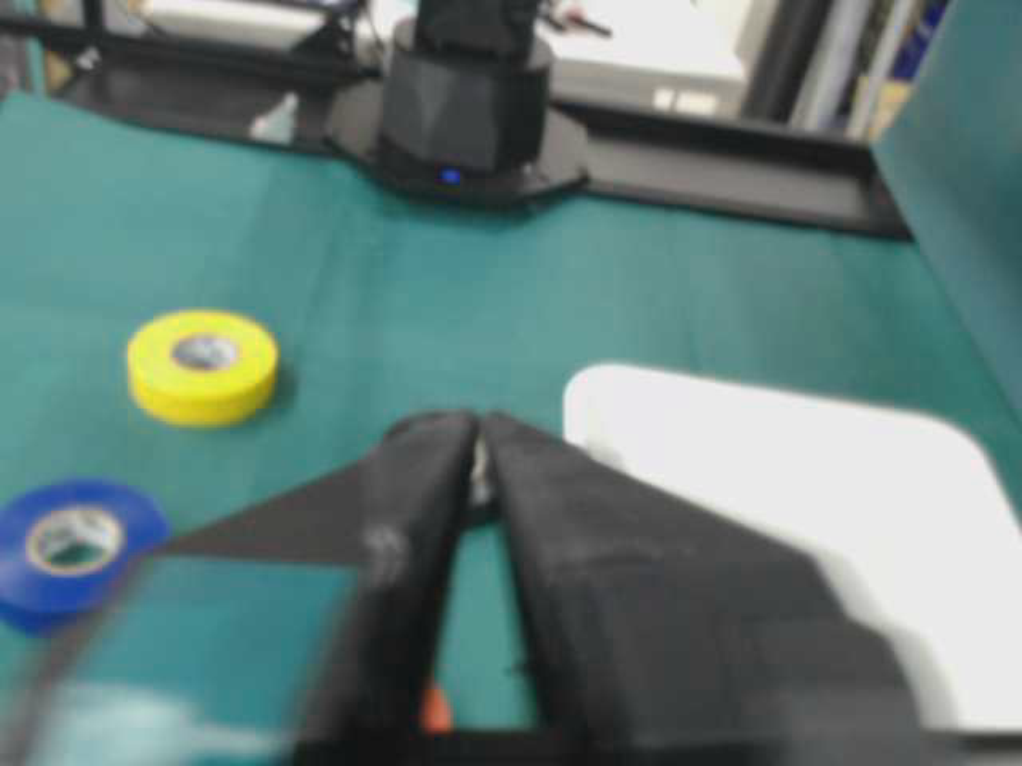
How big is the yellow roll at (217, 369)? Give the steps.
Real size ≈ 7.2 cm
Edge pixels: (128, 369), (275, 369)
Size in the image = 275 − 128 = 147 px
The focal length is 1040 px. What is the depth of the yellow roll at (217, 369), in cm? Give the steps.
Distance = focal length × real size / size in the image = 1040 × 7.2 / 147 = 50.9 cm
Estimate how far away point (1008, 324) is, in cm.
72.3
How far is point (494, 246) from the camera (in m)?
0.724
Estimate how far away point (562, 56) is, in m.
1.422
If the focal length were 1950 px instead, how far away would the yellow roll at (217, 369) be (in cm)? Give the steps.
Distance = focal length × real size / size in the image = 1950 × 7.2 / 147 = 95.5 cm
